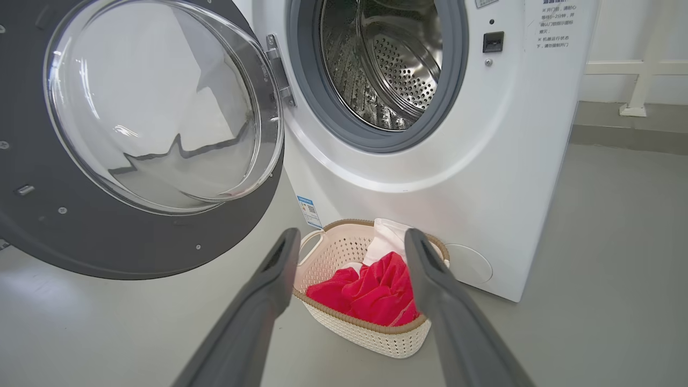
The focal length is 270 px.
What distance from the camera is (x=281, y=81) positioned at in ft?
1.774

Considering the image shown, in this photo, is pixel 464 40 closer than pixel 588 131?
Yes

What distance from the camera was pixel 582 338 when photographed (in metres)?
0.422

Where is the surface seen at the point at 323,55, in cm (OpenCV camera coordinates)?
(-4.1, -28.4, 54.4)

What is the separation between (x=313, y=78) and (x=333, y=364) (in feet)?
1.813

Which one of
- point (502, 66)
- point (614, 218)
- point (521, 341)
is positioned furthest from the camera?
point (614, 218)

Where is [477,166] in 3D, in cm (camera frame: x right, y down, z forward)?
(19.3, -3.7, 37.8)

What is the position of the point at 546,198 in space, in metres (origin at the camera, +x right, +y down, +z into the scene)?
(0.269, 0.008, 0.344)

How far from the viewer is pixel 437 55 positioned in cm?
65.5

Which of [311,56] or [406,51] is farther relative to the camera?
[406,51]

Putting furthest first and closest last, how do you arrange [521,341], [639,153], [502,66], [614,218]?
1. [639,153]
2. [614,218]
3. [521,341]
4. [502,66]

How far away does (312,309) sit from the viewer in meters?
0.453

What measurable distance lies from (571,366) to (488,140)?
1.250 feet

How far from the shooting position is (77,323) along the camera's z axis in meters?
0.718

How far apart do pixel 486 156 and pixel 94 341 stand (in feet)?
3.243

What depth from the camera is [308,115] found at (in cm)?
56.7

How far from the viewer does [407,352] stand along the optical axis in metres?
0.426

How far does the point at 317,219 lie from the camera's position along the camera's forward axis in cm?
76.4

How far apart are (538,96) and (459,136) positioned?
0.366 ft

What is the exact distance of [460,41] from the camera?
322mm

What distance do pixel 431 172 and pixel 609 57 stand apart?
927mm

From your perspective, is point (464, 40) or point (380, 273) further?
point (380, 273)

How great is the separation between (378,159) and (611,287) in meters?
0.503
